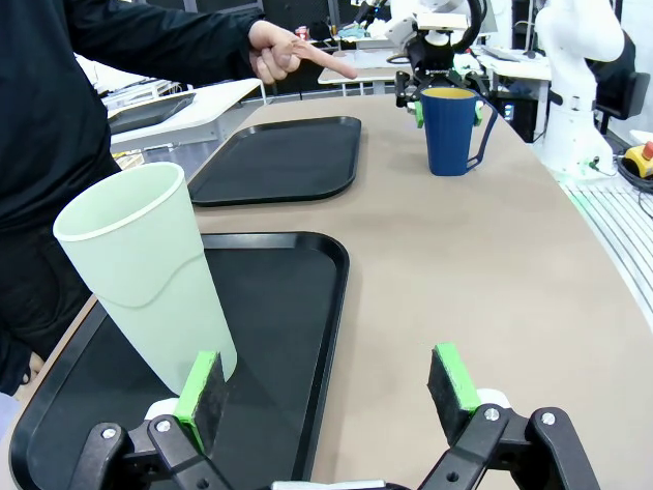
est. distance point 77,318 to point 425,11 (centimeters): 64.3
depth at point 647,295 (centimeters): 44.2
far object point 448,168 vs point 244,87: point 244,87
